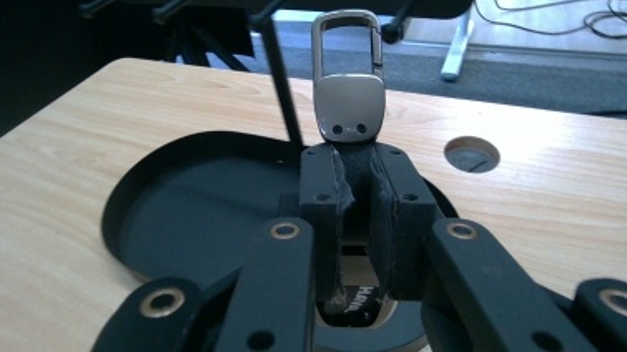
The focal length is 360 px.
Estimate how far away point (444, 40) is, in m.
1.751
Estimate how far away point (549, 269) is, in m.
0.253
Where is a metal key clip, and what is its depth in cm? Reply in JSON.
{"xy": [348, 93], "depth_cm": 11.7}
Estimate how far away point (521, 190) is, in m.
0.304
